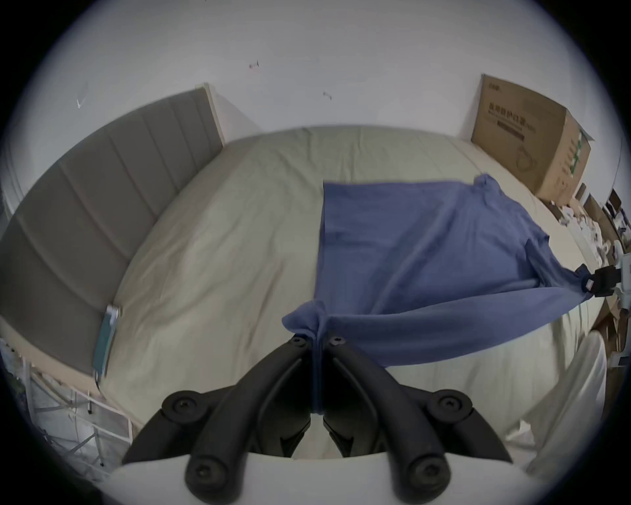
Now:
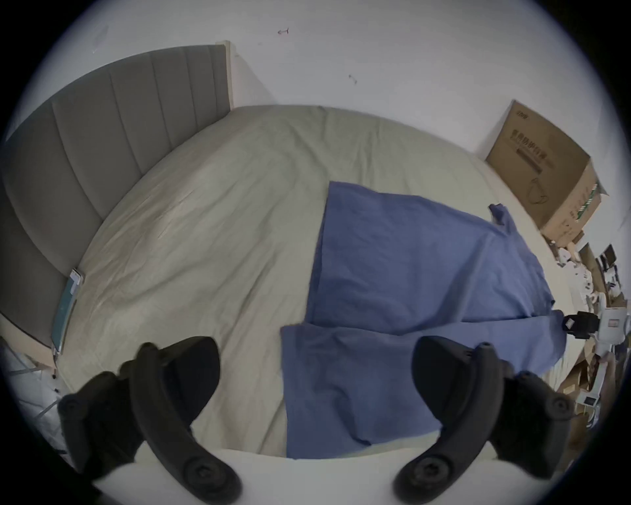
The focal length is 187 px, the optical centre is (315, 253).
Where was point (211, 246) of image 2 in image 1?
[231, 266]
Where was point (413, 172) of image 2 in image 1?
[394, 172]
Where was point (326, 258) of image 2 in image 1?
[323, 260]
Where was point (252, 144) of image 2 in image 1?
[249, 177]
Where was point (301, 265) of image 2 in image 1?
[304, 269]
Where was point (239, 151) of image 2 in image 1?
[240, 185]
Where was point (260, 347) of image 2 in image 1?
[279, 334]
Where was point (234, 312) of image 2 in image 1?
[257, 312]
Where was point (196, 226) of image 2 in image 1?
[217, 253]
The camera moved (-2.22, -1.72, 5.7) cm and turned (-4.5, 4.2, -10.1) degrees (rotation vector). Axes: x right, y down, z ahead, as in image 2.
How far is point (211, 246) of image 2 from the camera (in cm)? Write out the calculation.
In image 1: (231, 266)
Lens distortion: too large to triangulate
Depth by eye ~ 22.1 cm
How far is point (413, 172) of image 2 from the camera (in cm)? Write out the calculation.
In image 1: (394, 172)
Lens distortion: too large to triangulate
Depth by eye ~ 39.1 cm
